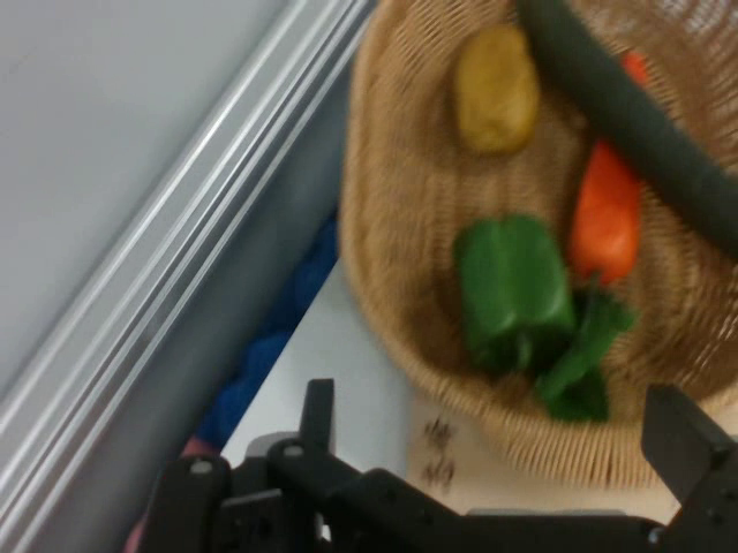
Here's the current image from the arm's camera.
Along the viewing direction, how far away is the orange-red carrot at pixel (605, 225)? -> approximately 42.6 centimeters
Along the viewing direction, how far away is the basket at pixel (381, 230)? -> approximately 46.2 centimeters
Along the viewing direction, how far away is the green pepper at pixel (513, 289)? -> approximately 39.2 centimeters
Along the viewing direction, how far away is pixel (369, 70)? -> approximately 46.1 centimeters
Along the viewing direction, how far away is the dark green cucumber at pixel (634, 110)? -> approximately 43.6 centimeters
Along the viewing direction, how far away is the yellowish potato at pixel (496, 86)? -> approximately 45.6 centimeters
